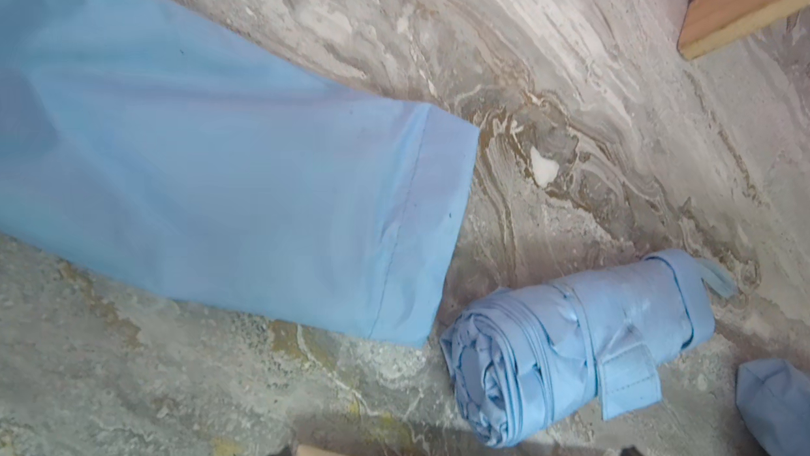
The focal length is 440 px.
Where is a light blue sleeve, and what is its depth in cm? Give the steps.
Location: (230, 182)
Endpoints: (127, 282), (235, 34)
Span in the image = √((235 − 127)² + (282 − 34)²) = 270 px
True span ≈ 8.7 cm
Depth = focal length × true span / span in the image = 440 × 8.7 / 270 = 14.2 cm
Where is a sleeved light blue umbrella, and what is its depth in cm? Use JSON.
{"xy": [552, 345], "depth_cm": 17.3}
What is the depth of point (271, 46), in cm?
18.0
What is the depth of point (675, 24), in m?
0.325
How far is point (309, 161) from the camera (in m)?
0.163
